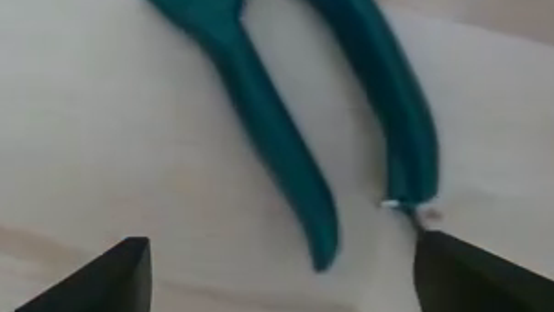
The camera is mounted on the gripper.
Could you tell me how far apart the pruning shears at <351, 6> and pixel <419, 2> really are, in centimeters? 2.7 cm
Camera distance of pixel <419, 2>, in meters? Roughly 0.174 m from the viewpoint.
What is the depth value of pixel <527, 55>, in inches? About 7.1 in from the camera.
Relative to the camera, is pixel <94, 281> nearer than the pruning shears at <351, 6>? Yes
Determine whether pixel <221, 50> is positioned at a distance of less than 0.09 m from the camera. No
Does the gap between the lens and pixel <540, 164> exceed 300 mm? No
